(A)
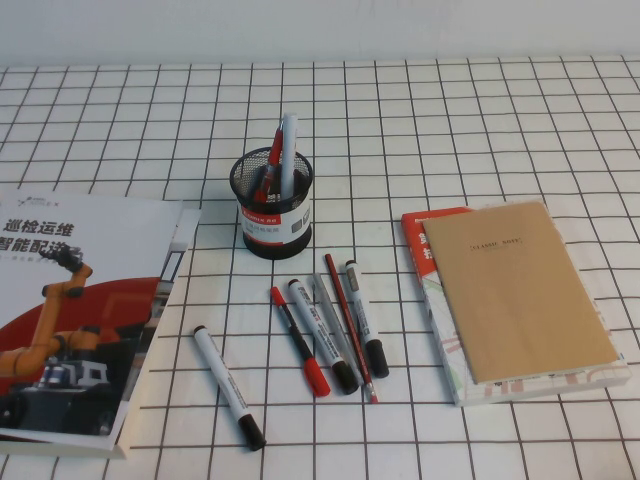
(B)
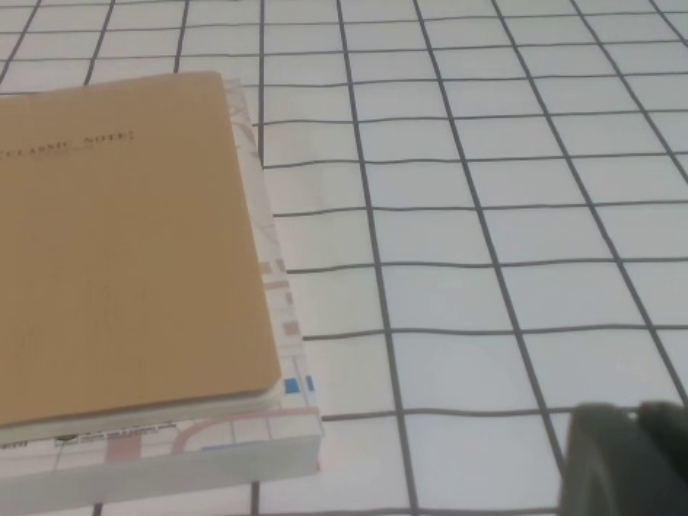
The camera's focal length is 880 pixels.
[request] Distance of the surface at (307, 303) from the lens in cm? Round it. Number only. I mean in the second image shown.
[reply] 34
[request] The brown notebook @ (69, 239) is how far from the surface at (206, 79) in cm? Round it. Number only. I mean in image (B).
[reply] 13
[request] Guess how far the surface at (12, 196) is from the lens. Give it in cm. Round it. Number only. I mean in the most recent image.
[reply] 35
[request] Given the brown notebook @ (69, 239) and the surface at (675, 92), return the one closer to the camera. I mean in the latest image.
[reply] brown notebook @ (69, 239)
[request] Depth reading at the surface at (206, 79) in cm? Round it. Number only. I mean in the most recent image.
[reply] 42
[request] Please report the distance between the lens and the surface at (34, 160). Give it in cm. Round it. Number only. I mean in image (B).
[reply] 37
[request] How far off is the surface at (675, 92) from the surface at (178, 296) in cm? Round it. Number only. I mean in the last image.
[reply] 30
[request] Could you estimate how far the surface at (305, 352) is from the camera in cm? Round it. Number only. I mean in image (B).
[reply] 32
